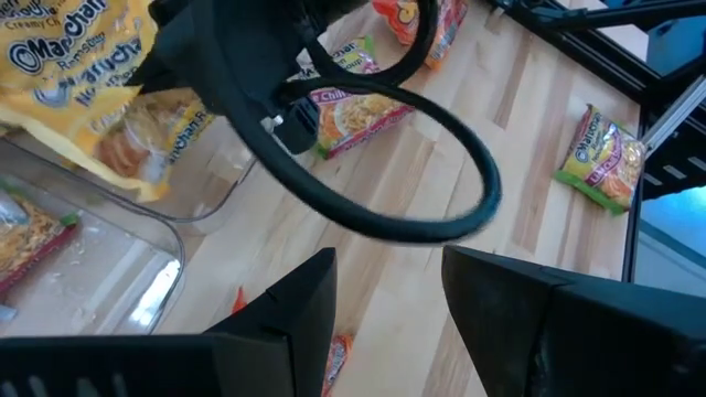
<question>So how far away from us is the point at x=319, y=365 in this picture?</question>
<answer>~0.084m</answer>
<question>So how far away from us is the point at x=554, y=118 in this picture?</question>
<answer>~0.553m</answer>
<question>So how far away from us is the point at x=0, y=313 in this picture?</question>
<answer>~0.272m</answer>
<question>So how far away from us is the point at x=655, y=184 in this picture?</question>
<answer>~0.766m</answer>
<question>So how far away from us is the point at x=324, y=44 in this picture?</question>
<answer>~0.454m</answer>
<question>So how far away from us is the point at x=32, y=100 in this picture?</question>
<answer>~0.264m</answer>
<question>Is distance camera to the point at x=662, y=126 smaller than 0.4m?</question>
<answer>nope</answer>
